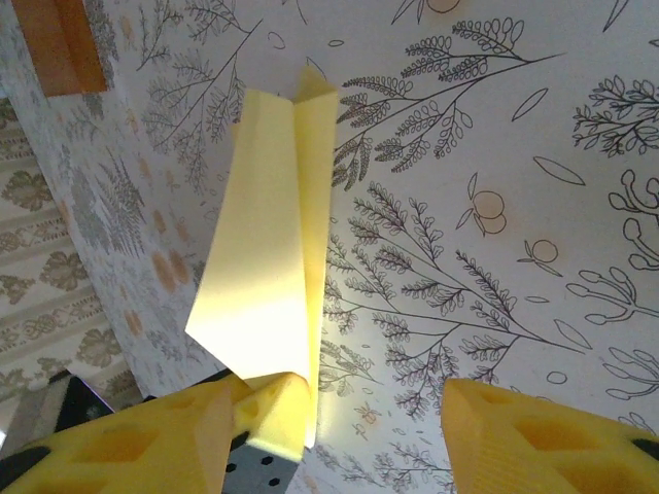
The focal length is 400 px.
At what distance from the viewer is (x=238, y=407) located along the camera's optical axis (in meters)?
0.20

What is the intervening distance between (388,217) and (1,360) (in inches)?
28.02

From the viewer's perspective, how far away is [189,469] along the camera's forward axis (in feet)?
0.23

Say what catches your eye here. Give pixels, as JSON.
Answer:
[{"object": "folded paper", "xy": [270, 247]}]

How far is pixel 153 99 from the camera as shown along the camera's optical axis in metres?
0.25

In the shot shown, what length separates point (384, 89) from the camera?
13.1 cm

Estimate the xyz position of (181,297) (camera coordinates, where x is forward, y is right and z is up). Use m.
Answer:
(0.343, -0.129, -0.044)

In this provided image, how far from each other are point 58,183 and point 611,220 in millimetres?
645

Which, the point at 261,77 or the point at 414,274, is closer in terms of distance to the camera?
the point at 414,274

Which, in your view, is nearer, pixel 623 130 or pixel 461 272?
pixel 623 130

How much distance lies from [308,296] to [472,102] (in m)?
0.12

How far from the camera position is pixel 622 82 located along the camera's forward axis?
0.288 feet

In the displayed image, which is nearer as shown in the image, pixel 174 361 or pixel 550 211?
pixel 550 211

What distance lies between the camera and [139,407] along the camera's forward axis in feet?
0.25

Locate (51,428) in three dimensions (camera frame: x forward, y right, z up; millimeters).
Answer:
(157, -111, -72)

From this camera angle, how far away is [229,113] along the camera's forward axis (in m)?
0.20

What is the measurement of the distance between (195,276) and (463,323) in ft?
0.73

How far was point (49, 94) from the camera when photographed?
0.36 meters
